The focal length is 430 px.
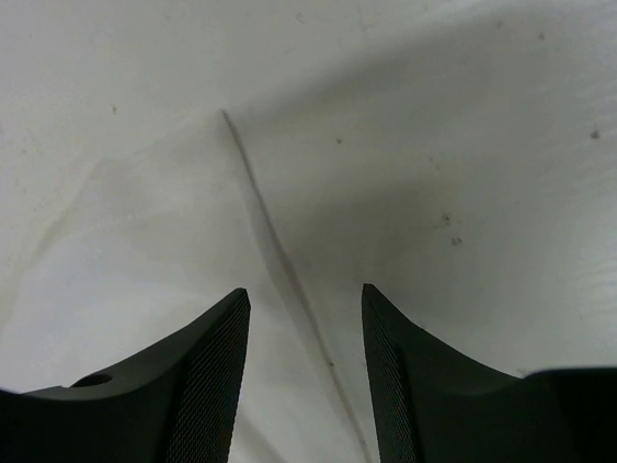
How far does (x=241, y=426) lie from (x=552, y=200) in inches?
6.77

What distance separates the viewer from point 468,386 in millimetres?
64

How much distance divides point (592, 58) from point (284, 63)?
84 millimetres

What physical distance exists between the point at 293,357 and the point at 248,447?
0.07m

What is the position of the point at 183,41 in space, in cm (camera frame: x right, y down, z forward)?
(-4.2, -6.4, 14.7)

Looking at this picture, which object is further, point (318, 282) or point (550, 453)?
point (318, 282)

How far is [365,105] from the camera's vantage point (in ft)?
0.43

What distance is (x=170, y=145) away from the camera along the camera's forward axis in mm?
165

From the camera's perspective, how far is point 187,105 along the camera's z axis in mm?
155

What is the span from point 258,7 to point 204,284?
0.358 feet

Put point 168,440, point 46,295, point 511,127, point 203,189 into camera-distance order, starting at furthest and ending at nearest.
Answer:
point 46,295 → point 203,189 → point 511,127 → point 168,440

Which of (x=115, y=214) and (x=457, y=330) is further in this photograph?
(x=115, y=214)

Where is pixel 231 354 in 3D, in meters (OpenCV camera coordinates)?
(-0.021, 0.034, 0.120)

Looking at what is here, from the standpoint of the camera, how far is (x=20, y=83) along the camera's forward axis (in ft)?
0.61

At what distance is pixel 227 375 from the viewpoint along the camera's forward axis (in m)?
0.12

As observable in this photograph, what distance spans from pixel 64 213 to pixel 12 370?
6.11 inches

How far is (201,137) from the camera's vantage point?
0.519 feet

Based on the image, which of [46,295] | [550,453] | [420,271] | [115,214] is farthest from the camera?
[46,295]

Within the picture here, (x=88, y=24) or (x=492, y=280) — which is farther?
(x=88, y=24)

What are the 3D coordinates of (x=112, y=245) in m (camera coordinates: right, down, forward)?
(-0.090, 0.006, 0.200)

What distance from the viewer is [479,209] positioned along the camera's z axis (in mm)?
127

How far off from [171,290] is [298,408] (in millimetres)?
77

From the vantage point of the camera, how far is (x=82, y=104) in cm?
17.6
